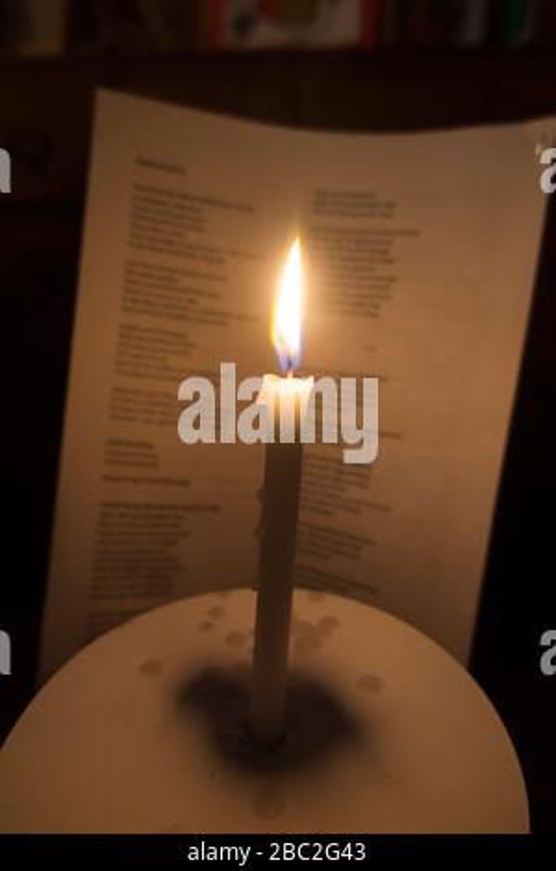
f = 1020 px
### Say the depth of the spot at pixel (202, 656).
[A] 14.3 cm
[B] 28.7 cm
[B]

### Say the depth of the white candle.
[A] 12.8 cm
[B] 24.9 cm
[B]

### Say the depth of the lit candle flame.
[A] 50.7 cm
[B] 26.9 cm
[B]

